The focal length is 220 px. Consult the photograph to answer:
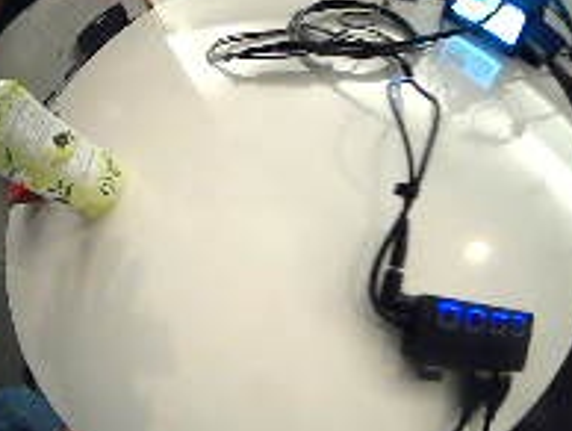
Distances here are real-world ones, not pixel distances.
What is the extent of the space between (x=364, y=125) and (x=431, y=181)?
7.0 cm

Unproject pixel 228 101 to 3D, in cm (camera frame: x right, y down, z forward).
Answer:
(-5.7, -11.5, 21.2)

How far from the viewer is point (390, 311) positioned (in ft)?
0.348

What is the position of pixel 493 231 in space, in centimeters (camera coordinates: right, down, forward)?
(14.8, 0.5, 12.0)

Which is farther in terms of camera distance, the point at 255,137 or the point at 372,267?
the point at 255,137

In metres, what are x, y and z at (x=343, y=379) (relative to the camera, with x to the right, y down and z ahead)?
(0.033, 0.093, 0.104)

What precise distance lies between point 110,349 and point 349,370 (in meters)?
0.185

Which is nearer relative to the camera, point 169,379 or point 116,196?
point 169,379

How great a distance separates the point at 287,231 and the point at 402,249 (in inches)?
2.85

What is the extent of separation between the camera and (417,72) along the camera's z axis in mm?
190

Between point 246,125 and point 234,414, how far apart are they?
22.2cm

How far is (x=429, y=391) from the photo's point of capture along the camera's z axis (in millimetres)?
91

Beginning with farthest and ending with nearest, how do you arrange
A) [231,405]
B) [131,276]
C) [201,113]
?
[201,113] → [131,276] → [231,405]

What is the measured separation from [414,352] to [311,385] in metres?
0.062

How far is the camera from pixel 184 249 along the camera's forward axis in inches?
6.03

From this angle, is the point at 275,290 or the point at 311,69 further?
the point at 311,69

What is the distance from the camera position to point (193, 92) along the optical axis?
9.09 inches

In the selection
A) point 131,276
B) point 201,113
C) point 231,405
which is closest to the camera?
point 231,405

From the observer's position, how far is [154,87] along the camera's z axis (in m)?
0.260

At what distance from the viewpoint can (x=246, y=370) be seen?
0.372 feet

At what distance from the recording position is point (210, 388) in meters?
0.111

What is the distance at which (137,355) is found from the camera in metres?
0.125

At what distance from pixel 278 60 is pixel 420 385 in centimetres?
31.9
